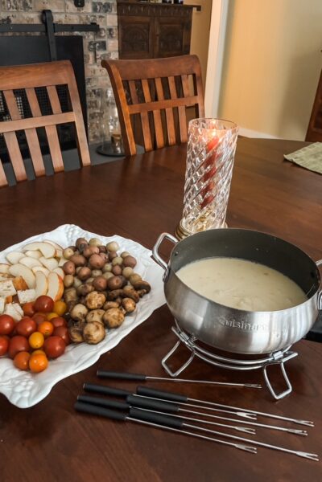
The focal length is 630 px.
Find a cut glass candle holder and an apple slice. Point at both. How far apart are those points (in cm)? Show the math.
Cut glass candle holder: pixel (208, 174), depth ≈ 104.5 cm
Apple slice: pixel (41, 247), depth ≈ 96.6 cm
Gap across the image ≈ 28.9 cm
Depth gap = 104.5 − 96.6 = 7.9 cm
Distance = √(gap across the image² + depth gap²) = √(28.9² + 7.9²) = 30.0 cm
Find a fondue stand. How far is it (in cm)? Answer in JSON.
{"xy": [232, 362], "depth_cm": 81.1}
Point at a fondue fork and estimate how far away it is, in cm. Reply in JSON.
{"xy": [183, 424], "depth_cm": 74.5}
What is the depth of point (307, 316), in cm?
76.1
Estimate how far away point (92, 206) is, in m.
1.182
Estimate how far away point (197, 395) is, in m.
0.783
